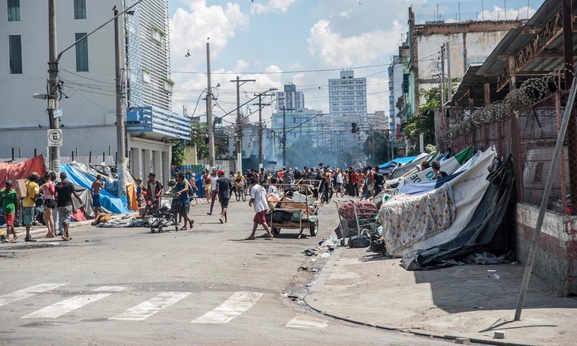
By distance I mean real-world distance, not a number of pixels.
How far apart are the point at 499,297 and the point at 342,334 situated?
114 inches

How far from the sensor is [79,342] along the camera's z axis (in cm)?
705

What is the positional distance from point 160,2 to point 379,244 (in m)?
38.4

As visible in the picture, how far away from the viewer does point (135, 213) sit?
30.6m

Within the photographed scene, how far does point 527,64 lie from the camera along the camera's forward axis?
52.7 feet

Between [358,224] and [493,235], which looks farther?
[358,224]

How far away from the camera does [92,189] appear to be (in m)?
26.9

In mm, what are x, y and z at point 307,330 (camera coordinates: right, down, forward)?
(218, 1798, 8102)

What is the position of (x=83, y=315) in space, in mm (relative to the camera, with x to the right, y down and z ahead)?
(-2510, 1742, 8688)

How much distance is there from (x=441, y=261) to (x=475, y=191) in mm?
1704

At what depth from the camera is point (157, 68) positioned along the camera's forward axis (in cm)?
4853

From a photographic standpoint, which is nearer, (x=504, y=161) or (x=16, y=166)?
(x=504, y=161)

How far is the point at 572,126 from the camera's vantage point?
31.8 feet

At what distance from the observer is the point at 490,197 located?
13422 millimetres

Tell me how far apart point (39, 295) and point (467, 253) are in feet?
24.2

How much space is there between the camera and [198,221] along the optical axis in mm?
25469

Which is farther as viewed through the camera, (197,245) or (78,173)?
(78,173)

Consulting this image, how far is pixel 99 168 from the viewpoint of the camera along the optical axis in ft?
105

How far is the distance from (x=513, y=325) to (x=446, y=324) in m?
0.80

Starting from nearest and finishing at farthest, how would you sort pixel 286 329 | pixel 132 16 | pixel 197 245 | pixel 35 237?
pixel 286 329
pixel 197 245
pixel 35 237
pixel 132 16

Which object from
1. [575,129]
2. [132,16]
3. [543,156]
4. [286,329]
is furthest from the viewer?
[132,16]

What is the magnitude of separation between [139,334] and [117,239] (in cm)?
1213

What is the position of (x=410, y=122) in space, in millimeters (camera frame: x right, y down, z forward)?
(9357, -3915, 54688)
